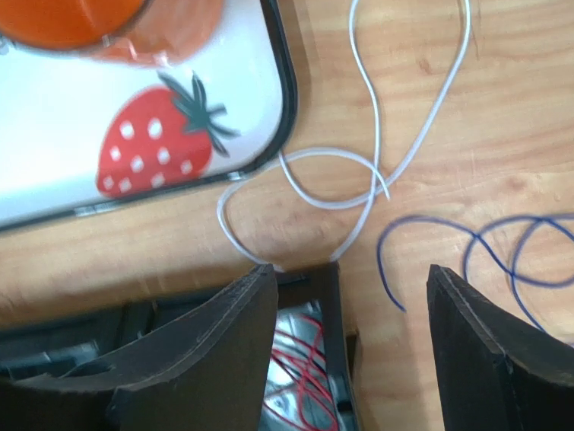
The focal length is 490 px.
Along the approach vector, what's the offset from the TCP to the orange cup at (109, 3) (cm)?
17 cm
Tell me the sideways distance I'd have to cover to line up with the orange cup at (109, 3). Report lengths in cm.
13 cm to the left
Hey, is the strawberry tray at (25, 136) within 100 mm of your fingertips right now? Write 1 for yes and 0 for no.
0
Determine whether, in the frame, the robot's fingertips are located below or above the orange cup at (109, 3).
below
